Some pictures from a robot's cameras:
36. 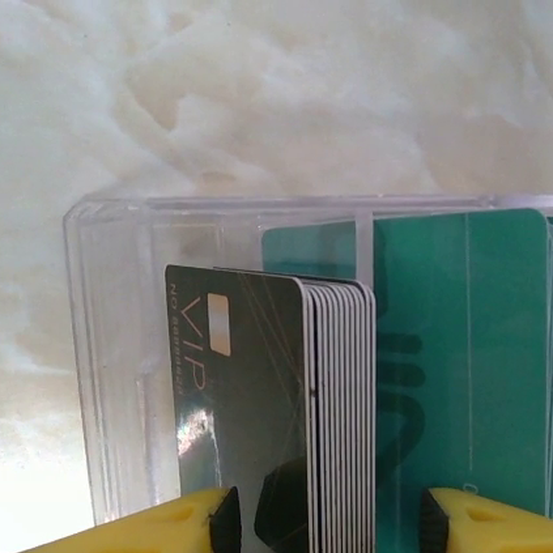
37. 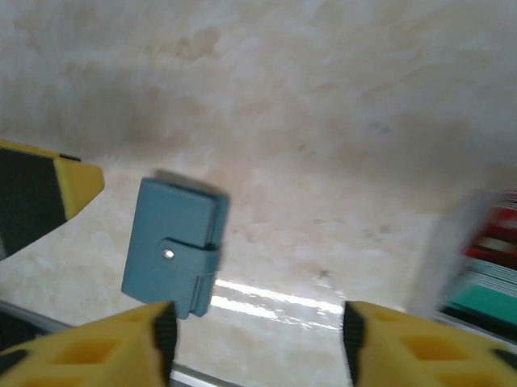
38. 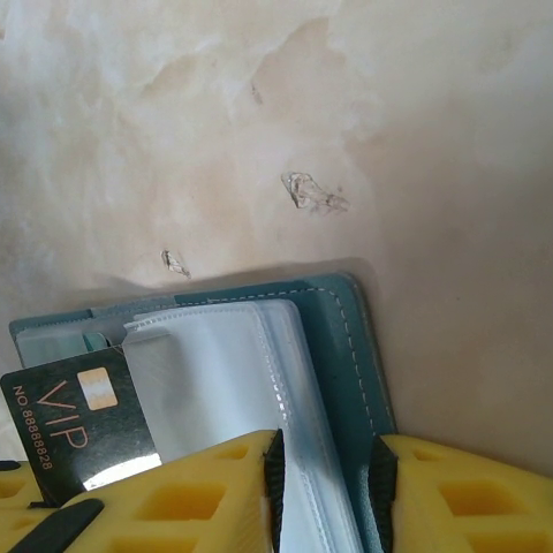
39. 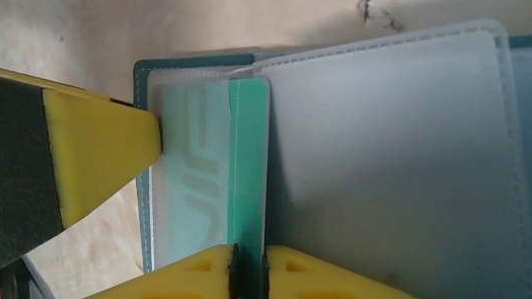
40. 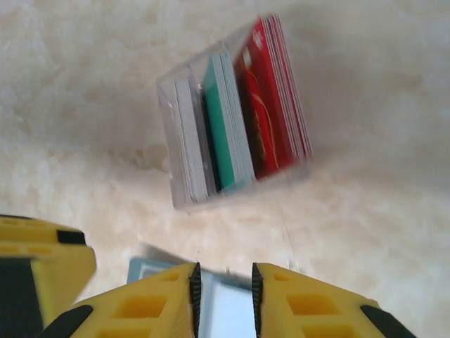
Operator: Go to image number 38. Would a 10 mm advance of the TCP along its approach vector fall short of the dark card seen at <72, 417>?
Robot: Yes.
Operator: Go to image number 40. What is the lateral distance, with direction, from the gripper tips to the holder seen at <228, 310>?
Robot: 3 mm to the right.
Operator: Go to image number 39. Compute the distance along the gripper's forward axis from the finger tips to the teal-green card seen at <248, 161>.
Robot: 10 mm.
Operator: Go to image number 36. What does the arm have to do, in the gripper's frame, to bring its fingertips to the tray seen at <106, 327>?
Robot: 52 mm to the left, 19 mm up, 38 mm forward.
